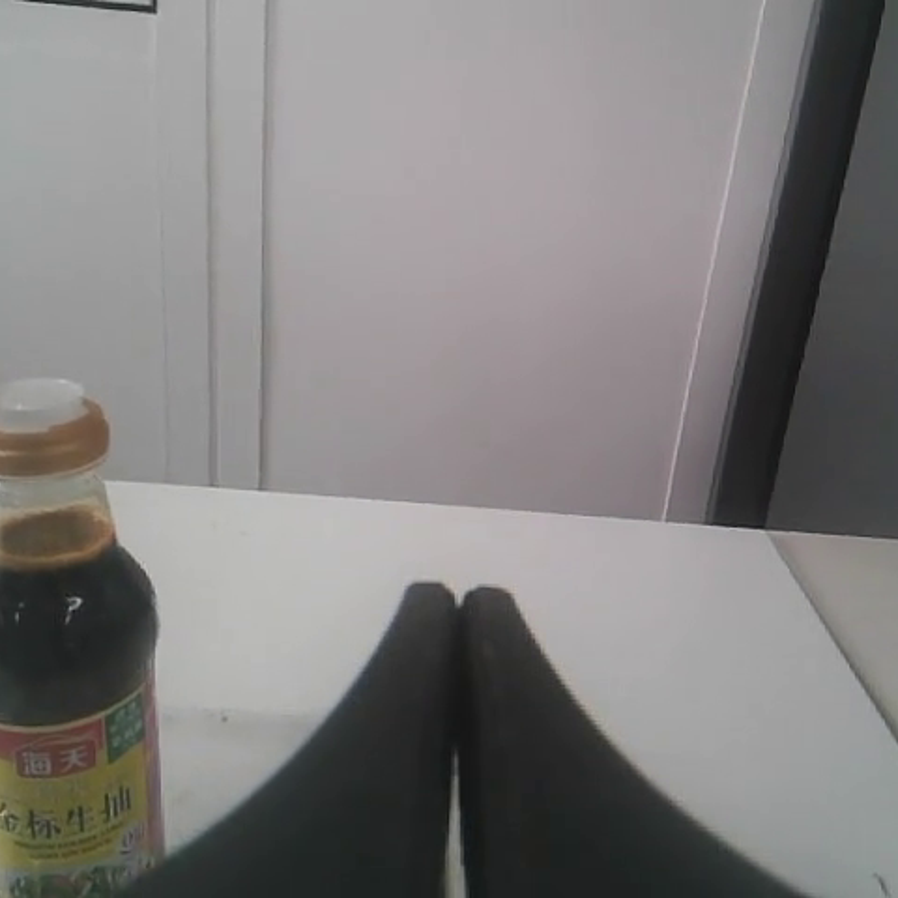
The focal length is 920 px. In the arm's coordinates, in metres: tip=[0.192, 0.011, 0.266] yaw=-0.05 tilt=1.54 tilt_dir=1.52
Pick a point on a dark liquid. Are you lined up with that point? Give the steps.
Dark liquid: at (55, 618)
Going straight down, the gripper lands: below the picture
Gap right in the picture: about -0.126 m
Gap up in the picture: about 0.156 m
Picture right, in the arm's axes = (cos(yaw), sin(yaw)) = (cos(-0.05), sin(-0.05)) = (0.999, -0.050)
Picture up, in the arm's axes = (-sin(yaw), cos(yaw)) = (0.050, 0.999)
Move = gap right * picture right + gap up * picture up = -0.126 * (0.999, -0.050) + 0.156 * (0.050, 0.999) = (-0.118, 0.162) m
New position = tip + move = (0.192, 0.011) + (-0.118, 0.162) = (0.074, 0.173) m
Length of the move = sqrt((-0.118)^2 + 0.162^2) = 0.200 m
Lined up (within 0.02 m)? 0.200 >= 0.02, so no
